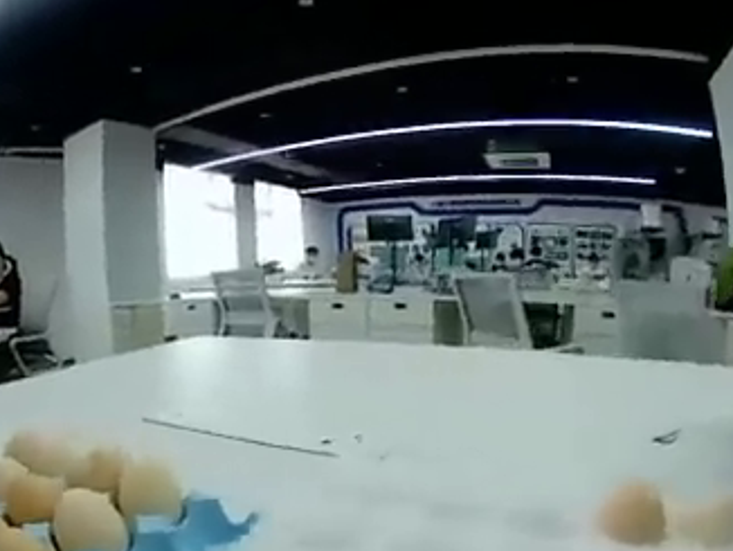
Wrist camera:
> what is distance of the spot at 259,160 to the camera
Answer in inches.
221.7 in.
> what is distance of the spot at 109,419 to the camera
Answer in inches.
19.3 in.
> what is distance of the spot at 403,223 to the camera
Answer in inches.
227.7 in.
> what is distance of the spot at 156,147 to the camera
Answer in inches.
179.3 in.
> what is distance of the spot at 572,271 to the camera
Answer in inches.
218.4 in.
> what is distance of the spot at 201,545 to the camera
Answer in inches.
8.1 in.
